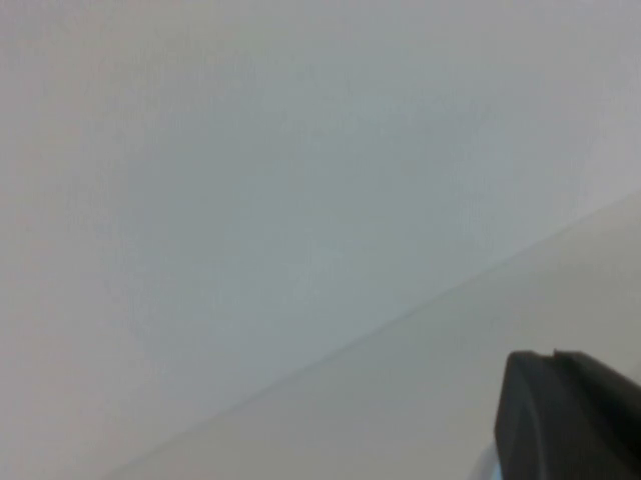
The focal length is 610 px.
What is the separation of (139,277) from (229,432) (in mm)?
218

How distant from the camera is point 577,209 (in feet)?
2.364

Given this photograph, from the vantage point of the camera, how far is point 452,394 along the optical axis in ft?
1.954

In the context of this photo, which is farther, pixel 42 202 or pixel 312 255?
pixel 312 255

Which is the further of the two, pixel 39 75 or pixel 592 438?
pixel 39 75

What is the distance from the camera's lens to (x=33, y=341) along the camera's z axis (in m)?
0.477

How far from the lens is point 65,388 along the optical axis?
0.516m

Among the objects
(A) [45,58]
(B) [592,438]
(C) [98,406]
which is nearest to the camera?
(B) [592,438]

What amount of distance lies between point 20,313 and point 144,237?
0.347 feet

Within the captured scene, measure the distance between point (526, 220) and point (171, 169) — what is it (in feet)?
1.363

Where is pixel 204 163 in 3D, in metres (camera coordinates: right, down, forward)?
(-0.089, -0.062, 0.459)

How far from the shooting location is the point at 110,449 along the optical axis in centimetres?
57.9

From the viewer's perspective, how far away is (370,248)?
0.595 meters

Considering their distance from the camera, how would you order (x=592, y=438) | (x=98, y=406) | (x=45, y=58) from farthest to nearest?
(x=98, y=406)
(x=45, y=58)
(x=592, y=438)

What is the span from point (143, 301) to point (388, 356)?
0.275 metres

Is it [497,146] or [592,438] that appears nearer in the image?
[592,438]

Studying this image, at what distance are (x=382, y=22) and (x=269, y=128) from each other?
119 mm

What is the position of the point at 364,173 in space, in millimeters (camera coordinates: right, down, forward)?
(36, -64, 538)

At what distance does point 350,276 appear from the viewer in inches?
23.75

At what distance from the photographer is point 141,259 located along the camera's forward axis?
480 millimetres

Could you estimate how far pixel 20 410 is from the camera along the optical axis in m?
0.508

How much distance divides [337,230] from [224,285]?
114 mm

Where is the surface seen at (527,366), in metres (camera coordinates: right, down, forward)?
(0.036, 0.021, 0.107)
